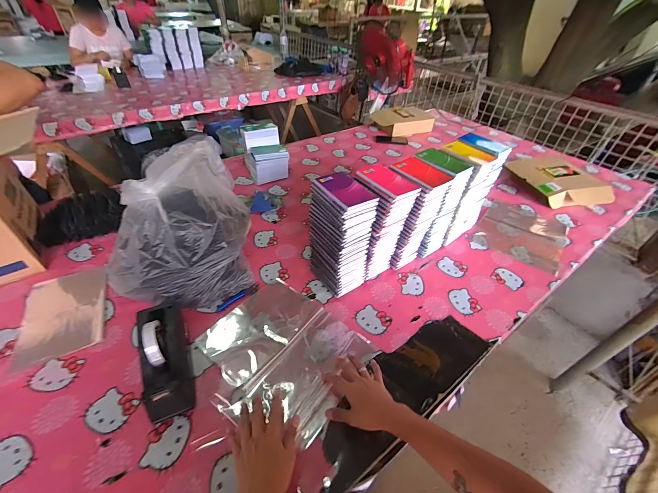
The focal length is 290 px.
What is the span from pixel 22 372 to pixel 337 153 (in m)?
1.321

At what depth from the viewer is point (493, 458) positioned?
39.4cm

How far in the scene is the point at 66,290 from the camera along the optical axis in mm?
797

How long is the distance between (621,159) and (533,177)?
734mm

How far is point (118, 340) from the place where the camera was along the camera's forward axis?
66.3cm

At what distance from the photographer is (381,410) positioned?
501mm

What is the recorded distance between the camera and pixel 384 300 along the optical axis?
30.65 inches

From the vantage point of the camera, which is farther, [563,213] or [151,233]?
[563,213]

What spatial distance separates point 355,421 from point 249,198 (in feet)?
2.647

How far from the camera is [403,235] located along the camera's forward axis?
0.768 m

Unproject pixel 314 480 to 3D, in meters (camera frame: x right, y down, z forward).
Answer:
(-0.024, 0.398, 0.495)

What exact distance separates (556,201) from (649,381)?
4.783ft

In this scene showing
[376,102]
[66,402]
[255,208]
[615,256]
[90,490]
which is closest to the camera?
[90,490]

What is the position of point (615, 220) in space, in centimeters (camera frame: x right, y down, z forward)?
(112.8, -10.4, 114.6)

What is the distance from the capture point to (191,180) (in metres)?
0.754

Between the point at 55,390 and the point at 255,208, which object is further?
the point at 255,208

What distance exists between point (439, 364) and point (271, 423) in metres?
0.381

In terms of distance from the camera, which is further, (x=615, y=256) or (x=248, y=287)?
(x=615, y=256)

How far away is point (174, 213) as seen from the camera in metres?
0.664

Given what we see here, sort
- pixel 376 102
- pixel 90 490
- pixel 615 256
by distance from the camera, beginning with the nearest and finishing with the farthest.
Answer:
1. pixel 90 490
2. pixel 615 256
3. pixel 376 102

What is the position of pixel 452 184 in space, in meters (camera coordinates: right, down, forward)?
(0.309, -0.155, 0.729)

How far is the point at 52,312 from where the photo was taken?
747mm

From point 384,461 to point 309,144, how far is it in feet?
4.474
